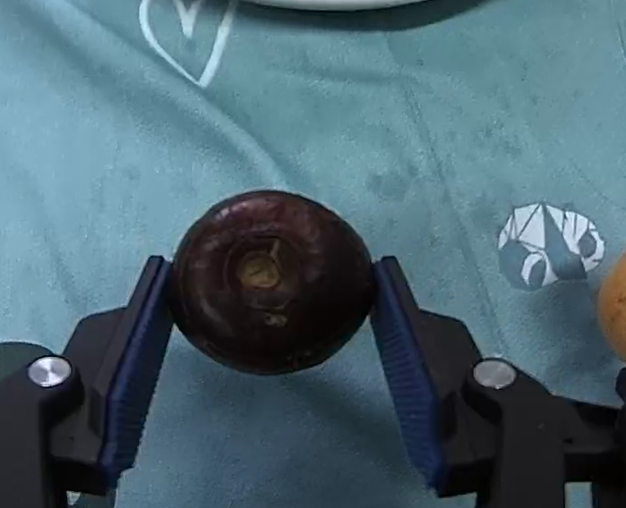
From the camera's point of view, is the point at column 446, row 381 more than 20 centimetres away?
no
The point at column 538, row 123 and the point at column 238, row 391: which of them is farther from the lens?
the point at column 538, row 123
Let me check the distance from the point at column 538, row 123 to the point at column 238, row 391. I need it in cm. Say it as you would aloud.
fifteen centimetres
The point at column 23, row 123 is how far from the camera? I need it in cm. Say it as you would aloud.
nineteen centimetres
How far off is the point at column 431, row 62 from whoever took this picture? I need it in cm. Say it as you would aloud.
twenty centimetres
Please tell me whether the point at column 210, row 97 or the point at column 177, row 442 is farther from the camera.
the point at column 210, row 97
